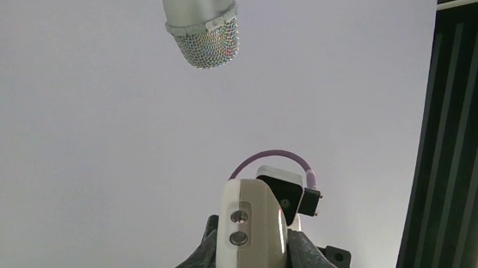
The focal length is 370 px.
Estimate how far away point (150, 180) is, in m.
0.730
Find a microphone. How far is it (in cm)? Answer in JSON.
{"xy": [199, 5], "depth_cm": 22.9}
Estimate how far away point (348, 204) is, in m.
0.891
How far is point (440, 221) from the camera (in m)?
2.313
